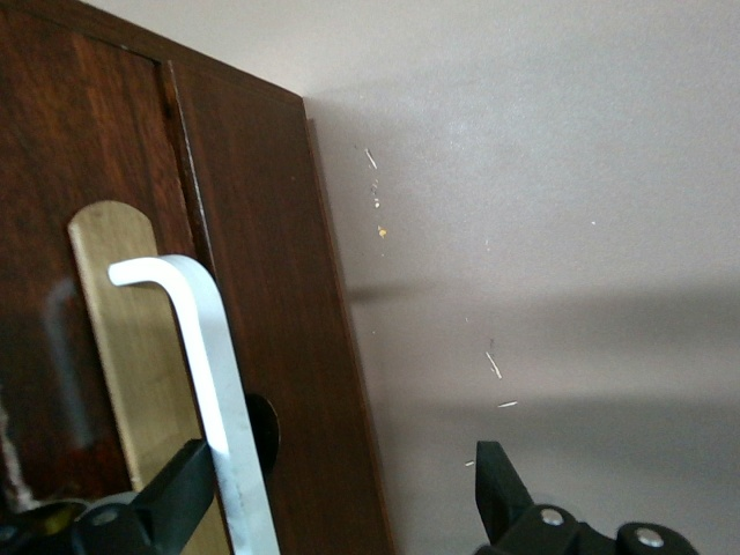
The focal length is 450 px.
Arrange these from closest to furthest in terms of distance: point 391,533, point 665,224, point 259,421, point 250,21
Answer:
1. point 259,421
2. point 665,224
3. point 250,21
4. point 391,533

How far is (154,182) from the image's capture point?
0.538 feet

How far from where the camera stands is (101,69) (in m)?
0.151

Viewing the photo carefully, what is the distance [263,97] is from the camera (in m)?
0.237

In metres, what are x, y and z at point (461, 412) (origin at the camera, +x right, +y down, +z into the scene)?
(0.054, 0.079, 0.274)

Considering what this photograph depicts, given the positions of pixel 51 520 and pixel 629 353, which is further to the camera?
pixel 629 353

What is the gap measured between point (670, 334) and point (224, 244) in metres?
0.220

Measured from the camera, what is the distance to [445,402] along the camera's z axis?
0.909ft

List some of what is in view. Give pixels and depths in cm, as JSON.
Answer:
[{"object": "brass-coloured plate", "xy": [115, 337], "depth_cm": 13.9}, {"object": "white handle", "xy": [204, 380], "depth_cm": 13.5}]

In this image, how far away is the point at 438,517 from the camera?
29.1 centimetres

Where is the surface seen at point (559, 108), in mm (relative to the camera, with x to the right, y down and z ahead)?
(95, -89, 227)

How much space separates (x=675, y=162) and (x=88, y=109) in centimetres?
24.6

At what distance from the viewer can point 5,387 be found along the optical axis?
111 millimetres

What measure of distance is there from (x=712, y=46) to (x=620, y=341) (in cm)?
14.3

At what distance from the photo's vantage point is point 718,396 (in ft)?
0.721

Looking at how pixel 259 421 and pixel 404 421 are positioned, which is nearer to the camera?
pixel 259 421

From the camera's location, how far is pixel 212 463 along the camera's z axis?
0.498 ft

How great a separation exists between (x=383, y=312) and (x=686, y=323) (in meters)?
0.162
